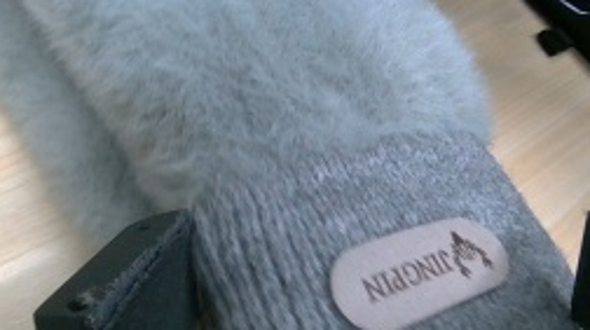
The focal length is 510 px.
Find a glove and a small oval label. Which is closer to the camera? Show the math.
Glove: pixel (268, 71), depth ≈ 11.8 cm
Small oval label: pixel (422, 270), depth ≈ 9.3 cm
Comparison: 9.3 < 11.8
Answer: small oval label
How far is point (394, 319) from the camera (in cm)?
8.7
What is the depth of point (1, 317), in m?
0.12
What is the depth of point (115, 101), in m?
0.11
